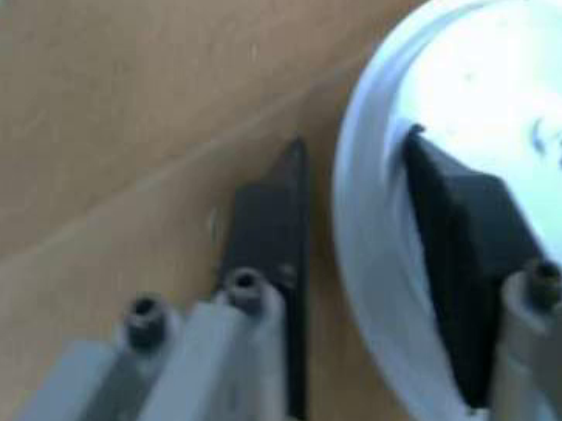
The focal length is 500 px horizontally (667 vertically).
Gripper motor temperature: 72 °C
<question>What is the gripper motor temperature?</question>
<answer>The gripper motor temperature is 72 °C.</answer>
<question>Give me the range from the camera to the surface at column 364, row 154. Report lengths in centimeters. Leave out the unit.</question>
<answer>13</answer>
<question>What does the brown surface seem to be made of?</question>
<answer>It looks like it is made of wood.</answer>
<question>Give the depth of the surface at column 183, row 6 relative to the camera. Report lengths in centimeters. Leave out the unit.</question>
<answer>17</answer>
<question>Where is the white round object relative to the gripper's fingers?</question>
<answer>Its rim is between the gripper's two black fingers.</answer>
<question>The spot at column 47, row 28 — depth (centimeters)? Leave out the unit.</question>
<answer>17</answer>
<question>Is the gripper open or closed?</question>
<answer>The gripper is open, with a gap between its fingers.</answer>
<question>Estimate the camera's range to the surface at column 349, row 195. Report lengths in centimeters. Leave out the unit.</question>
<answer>13</answer>
